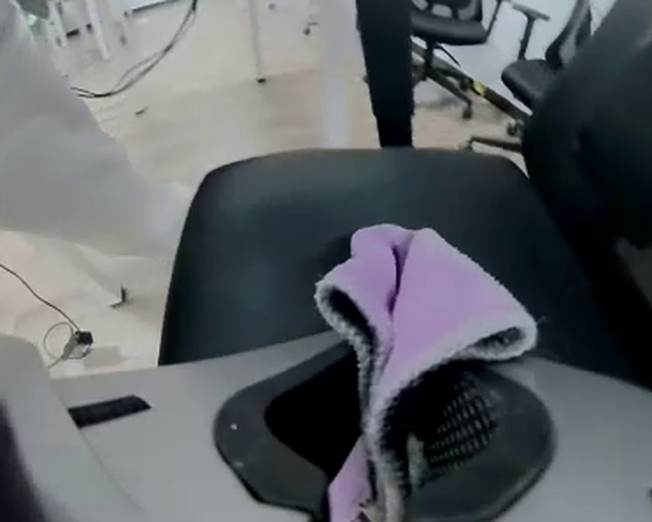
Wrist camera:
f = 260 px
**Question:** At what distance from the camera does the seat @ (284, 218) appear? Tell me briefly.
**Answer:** Close to 26 centimeters.

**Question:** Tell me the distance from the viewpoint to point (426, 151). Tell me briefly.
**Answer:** Looks like 30 centimeters.

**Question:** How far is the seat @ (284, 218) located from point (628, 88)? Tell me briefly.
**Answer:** Estimated: 38 centimeters.

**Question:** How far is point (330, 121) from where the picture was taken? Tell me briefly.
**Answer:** 51 centimeters.

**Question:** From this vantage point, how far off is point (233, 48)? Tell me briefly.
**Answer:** Depth: 163 centimeters.

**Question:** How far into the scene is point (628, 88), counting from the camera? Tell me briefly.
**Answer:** The depth is 11 centimeters.

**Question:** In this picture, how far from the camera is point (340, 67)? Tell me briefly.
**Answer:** Somewhere near 41 centimeters.

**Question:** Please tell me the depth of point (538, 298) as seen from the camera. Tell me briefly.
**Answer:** Its depth is about 22 centimeters.

